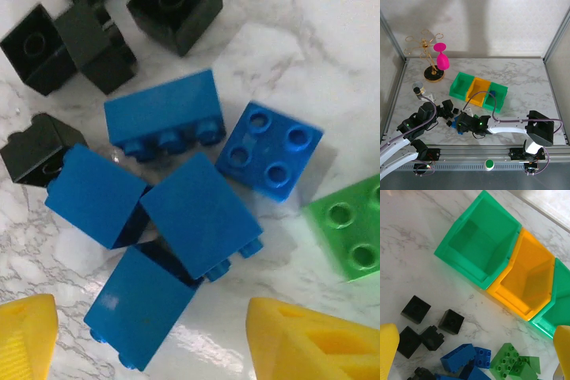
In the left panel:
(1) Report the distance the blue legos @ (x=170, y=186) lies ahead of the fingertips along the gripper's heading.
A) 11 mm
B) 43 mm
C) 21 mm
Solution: B
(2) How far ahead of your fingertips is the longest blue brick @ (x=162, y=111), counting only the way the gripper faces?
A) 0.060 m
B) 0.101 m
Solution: A
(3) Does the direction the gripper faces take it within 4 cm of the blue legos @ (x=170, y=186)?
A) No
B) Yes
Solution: B
